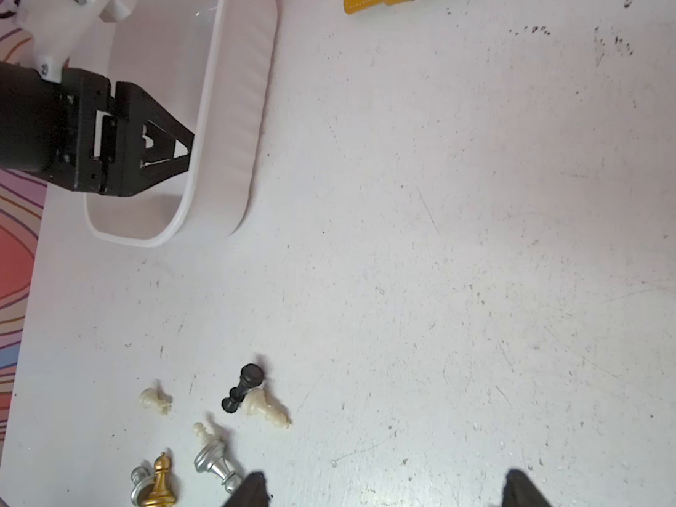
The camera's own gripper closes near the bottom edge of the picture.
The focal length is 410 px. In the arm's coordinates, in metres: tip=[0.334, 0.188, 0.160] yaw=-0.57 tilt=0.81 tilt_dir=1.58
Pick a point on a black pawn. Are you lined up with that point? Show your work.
Black pawn: at (249, 374)
Spot straight below the gripper: (529, 406)
Error right in the image ≈ -0.205 m
Error up in the image ≈ 0.008 m
Image right, in the arm's axes = (cos(yaw), sin(yaw)) = (cos(-0.57), sin(-0.57)) = (0.842, -0.540)
Image up, in the arm's axes = (-sin(yaw), cos(yaw)) = (0.540, 0.842)
Move = error right · image right + error up · image up = -0.205 · (0.842, -0.540) + 0.008 · (0.540, 0.842) = (-0.168, 0.117) m
Target = tip + move = (0.334, 0.188) + (-0.168, 0.117) = (0.166, 0.305) m
Length of the move = √((-0.168)² + 0.117²) = 0.205 m
Lined up (within 0.02 m)? 0.205 ≥ 0.02, so no
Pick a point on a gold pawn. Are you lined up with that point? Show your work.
Gold pawn: at (159, 499)
Spot straight below the gripper: (529, 406)
Error right in the image ≈ -0.306 m
Error up in the image ≈ -0.093 m
Image right, in the arm's axes = (cos(yaw), sin(yaw)) = (cos(-0.57), sin(-0.57)) = (0.842, -0.540)
Image up, in the arm's axes = (-sin(yaw), cos(yaw)) = (0.540, 0.842)
Move = error right · image right + error up · image up = -0.306 · (0.842, -0.540) + (-0.093) · (0.540, 0.842) = (-0.308, 0.087) m
Target = tip + move = (0.334, 0.188) + (-0.308, 0.087) = (0.026, 0.275) m
Length of the move = √((-0.308)² + 0.087²) = 0.320 m
Lined up (within 0.02 m)? 0.320 ≥ 0.02, so no
